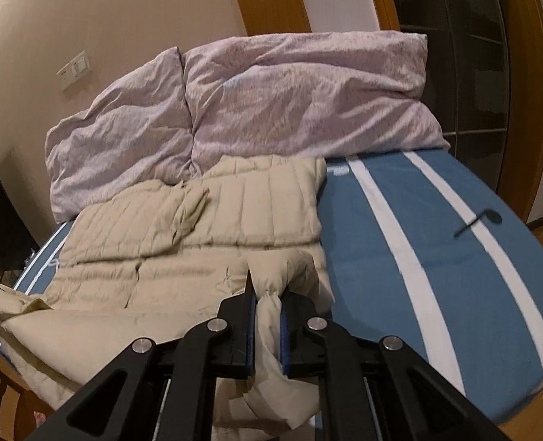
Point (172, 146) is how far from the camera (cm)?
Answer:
It's 55.3 cm away.
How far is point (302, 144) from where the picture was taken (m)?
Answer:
Around 0.485 m.
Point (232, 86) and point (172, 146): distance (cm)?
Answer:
Just about 21.7 cm.
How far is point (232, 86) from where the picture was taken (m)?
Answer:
Maybe 0.449 m.
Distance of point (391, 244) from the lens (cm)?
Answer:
It's roughly 27.6 cm from the lens.
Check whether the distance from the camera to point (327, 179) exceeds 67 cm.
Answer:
no
